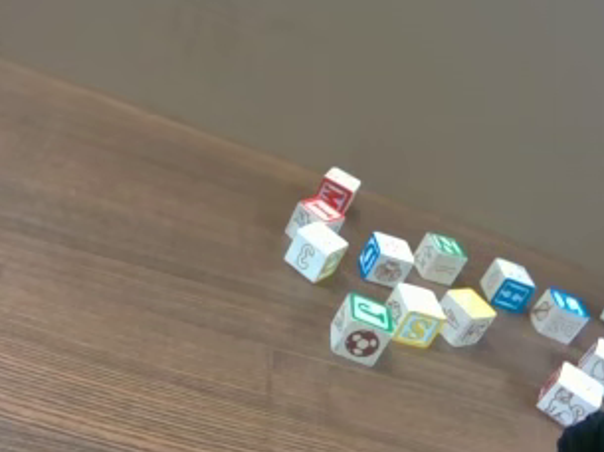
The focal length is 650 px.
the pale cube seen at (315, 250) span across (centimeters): 3.7
